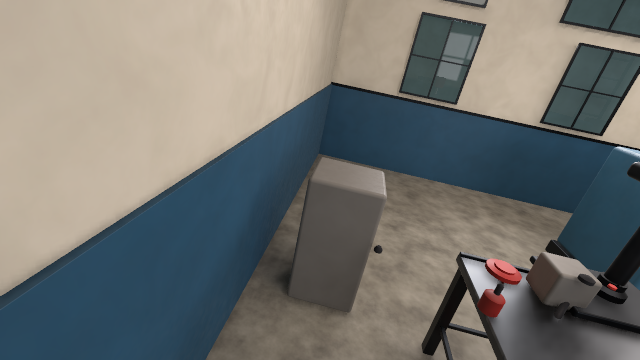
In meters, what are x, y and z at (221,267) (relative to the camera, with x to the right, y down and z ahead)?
(-0.583, 0.518, 1.760)

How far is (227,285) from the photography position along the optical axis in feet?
6.449

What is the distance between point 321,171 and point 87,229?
153.4 centimetres

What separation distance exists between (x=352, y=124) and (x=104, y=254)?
5078mm

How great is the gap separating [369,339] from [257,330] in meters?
0.838

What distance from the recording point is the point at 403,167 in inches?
225.65

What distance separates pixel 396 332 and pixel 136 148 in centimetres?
227.5

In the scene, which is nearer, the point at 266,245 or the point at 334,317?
the point at 334,317

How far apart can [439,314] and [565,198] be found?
5026 mm

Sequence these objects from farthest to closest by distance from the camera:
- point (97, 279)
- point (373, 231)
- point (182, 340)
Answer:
point (373, 231) → point (182, 340) → point (97, 279)

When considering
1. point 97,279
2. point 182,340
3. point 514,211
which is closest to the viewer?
point 97,279

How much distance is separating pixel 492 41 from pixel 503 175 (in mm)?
2340

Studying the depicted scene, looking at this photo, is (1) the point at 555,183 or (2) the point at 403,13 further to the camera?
(1) the point at 555,183

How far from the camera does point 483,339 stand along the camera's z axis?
2450mm

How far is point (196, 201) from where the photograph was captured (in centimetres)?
124.6

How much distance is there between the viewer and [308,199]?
2.077 meters

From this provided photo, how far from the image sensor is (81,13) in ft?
2.006

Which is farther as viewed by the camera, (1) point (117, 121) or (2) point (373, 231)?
(2) point (373, 231)

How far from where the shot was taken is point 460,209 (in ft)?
15.568

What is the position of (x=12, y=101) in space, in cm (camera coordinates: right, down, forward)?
(-54.5, -13.9, 52.8)

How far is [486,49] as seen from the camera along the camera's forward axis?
478.6 centimetres

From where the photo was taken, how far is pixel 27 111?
1.822 feet

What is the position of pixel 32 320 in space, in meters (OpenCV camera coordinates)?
(-0.613, 0.299, 0.634)
